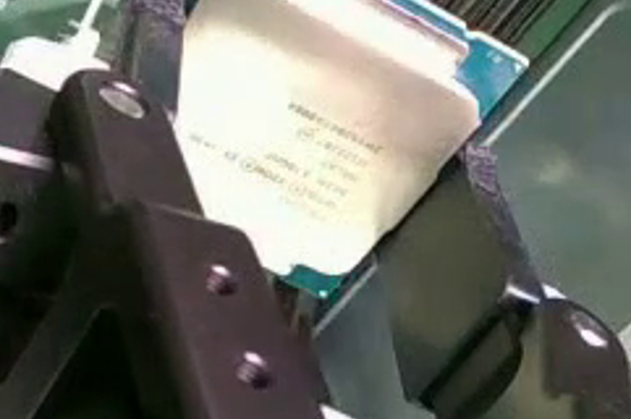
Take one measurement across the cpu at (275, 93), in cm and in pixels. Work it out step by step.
True size ~ 4.3 cm
Edges: (185, 42), (431, 182)
Size in pixels = sqrt((431 - 185)**2 + (182 - 42)**2) = 283 px
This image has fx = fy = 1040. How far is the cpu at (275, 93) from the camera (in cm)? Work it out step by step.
Distance from the camera = focal length * true size / size in pixels = 1040 * 4.3 / 283 = 15.8 cm
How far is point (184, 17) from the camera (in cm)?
14.1
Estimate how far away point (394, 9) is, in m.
0.144
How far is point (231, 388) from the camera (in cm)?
7.6
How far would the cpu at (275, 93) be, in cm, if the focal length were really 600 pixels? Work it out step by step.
Distance from the camera = focal length * true size / size in pixels = 600 * 4.3 / 283 = 9.1 cm
